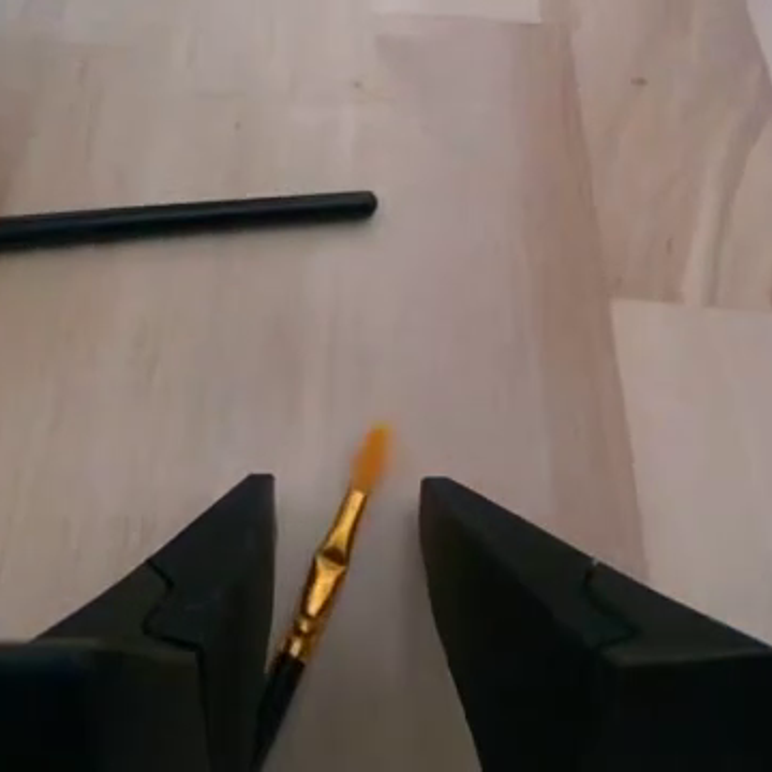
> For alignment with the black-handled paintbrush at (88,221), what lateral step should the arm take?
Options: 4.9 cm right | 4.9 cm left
4.9 cm left
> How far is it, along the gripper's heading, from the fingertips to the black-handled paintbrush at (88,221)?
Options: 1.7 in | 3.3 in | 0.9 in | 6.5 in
1.7 in
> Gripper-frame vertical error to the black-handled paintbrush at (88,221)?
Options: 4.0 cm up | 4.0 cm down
4.0 cm up
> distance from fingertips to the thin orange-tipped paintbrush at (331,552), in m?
0.007 m
